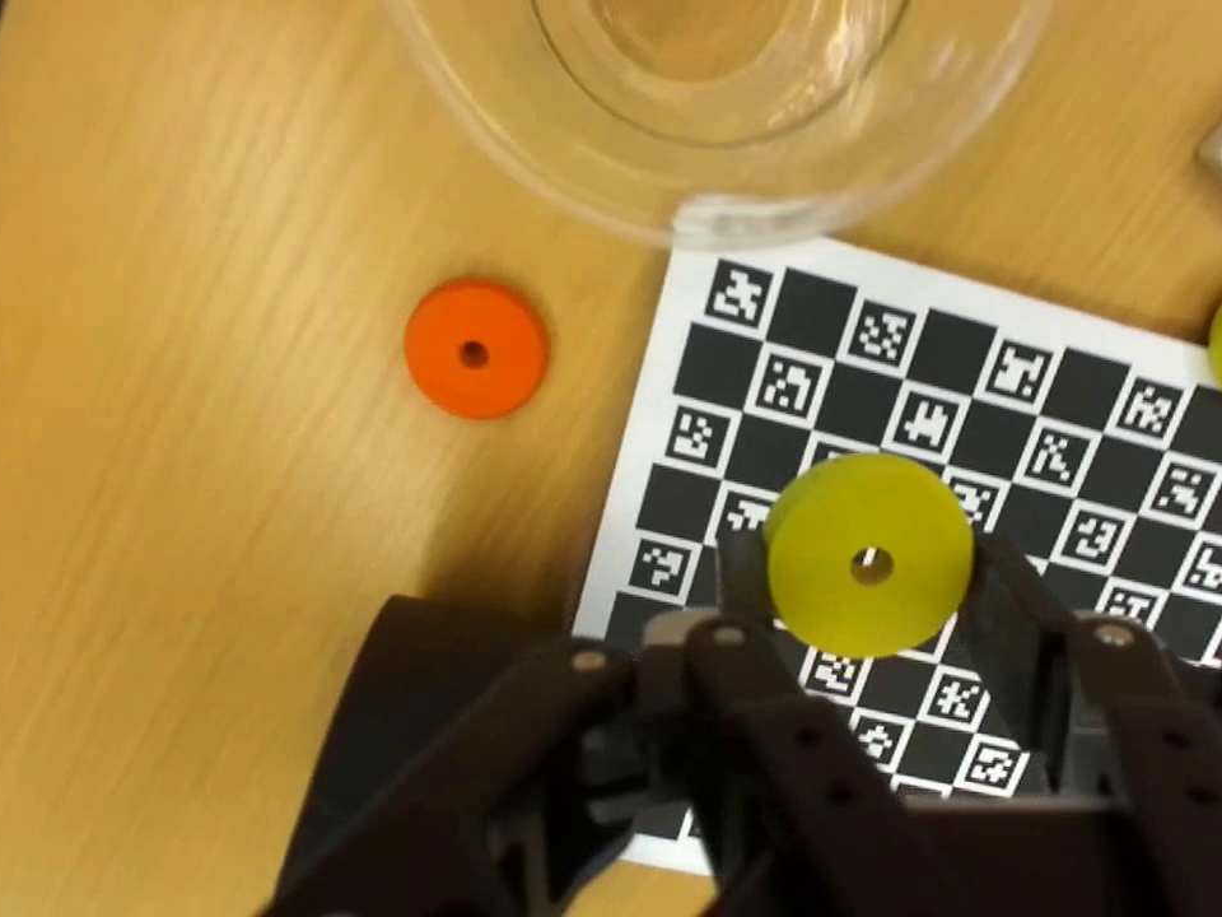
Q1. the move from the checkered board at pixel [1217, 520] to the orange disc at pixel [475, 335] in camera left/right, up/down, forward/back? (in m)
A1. Left by 0.209 m / up by 0.050 m / back by 0.031 m.

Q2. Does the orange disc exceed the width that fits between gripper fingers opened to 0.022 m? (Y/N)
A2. Y.

